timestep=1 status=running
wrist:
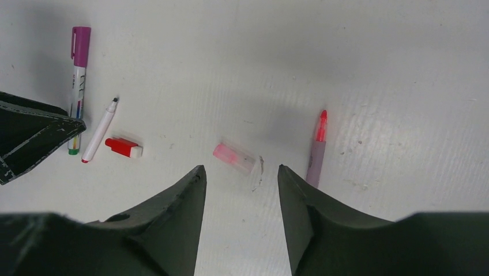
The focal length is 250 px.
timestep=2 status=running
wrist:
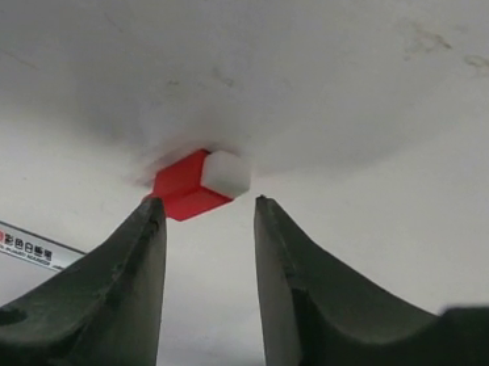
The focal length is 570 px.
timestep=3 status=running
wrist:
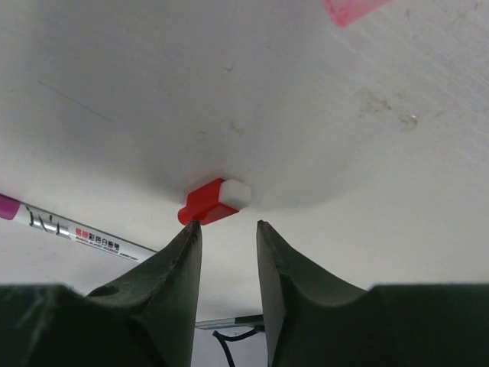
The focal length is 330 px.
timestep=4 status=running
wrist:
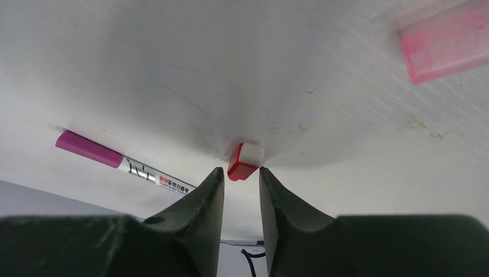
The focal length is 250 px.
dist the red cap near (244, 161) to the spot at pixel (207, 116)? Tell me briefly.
Best guess: 36 mm.
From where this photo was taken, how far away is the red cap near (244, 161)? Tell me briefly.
Around 137 mm.
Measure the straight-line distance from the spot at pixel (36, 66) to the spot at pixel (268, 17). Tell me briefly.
Around 105 mm, point to point.
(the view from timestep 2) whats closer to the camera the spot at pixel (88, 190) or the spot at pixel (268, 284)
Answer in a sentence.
The spot at pixel (268, 284) is nearer the lens.
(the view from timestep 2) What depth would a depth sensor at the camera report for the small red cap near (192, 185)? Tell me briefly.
About 151 mm from the camera.
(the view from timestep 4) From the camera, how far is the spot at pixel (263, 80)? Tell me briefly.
Maybe 87 mm.
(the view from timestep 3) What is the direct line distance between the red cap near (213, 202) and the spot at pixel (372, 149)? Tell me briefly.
62 mm or so.
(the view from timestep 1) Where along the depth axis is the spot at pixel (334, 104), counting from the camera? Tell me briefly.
205 mm.
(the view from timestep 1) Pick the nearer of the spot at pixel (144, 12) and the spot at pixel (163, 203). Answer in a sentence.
The spot at pixel (163, 203) is closer to the camera.
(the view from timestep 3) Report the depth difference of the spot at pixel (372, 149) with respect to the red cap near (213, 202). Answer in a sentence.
I'd say -22 mm.
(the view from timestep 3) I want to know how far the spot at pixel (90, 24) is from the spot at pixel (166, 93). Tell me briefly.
Around 26 mm, point to point.
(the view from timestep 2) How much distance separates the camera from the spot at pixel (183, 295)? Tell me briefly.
Somewhere near 287 mm.
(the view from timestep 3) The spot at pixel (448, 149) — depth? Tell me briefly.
Around 108 mm.
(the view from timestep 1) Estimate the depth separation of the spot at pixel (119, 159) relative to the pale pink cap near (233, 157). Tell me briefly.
40 mm behind.
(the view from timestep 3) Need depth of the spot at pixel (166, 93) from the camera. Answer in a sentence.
It's roughly 96 mm from the lens.
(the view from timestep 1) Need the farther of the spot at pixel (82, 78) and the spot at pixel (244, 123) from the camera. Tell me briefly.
the spot at pixel (82, 78)
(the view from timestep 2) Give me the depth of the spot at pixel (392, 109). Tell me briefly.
Maybe 126 mm.
